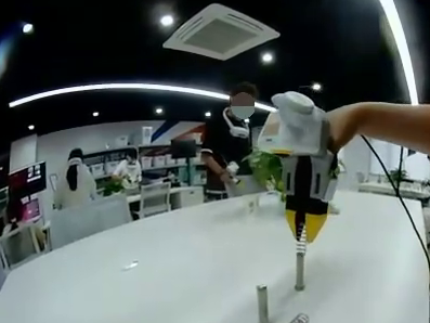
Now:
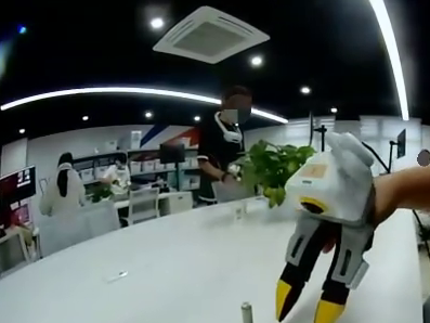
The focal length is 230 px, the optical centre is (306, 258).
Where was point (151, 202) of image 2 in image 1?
[162, 196]
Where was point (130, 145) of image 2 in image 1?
[141, 141]
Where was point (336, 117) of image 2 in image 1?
hidden
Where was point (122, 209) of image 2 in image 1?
[134, 203]
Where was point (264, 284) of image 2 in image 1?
[276, 271]
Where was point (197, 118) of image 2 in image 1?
[208, 114]
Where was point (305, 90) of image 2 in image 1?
[317, 87]
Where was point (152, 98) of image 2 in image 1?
[162, 94]
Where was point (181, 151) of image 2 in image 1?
[192, 146]
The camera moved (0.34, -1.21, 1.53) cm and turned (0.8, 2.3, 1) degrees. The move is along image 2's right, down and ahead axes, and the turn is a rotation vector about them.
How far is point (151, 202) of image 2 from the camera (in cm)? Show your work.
Same point in image 1: (162, 196)
Lens distortion: too large to triangulate
Depth by eye ≈ 232.8 cm
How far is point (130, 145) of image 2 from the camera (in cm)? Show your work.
Same point in image 1: (141, 141)
Lens distortion: too large to triangulate
Depth by eye ≈ 308.6 cm
